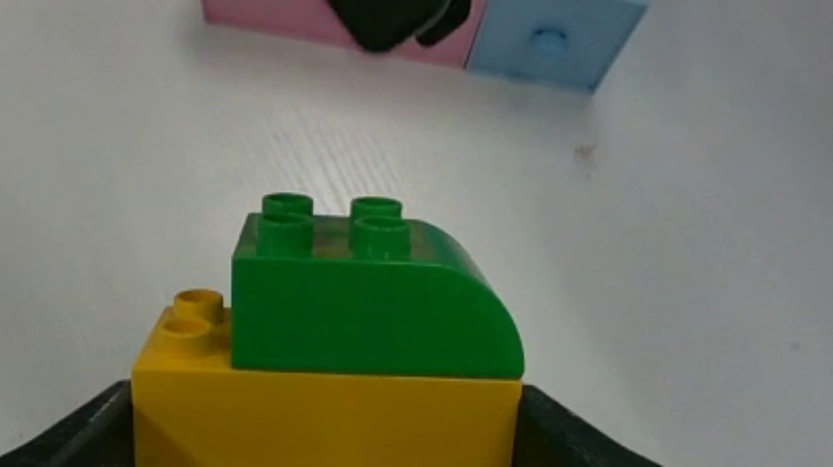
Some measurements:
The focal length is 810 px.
Q1. Is a finger opening of 7 centimetres wide enough for the green brick near (381, 295)? Format: JSON
A1. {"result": true}

Q2. The yellow brick near (209, 414) is fixed in place; which horizontal direction should the green brick near (381, 295) be shifted to reach it? Format: JSON
A2. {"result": "left"}

Q3. Image-space vertical direction needed to move the yellow brick near (209, 414) onto the green brick near (381, 295): up or down? Format: JSON
A3. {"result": "up"}

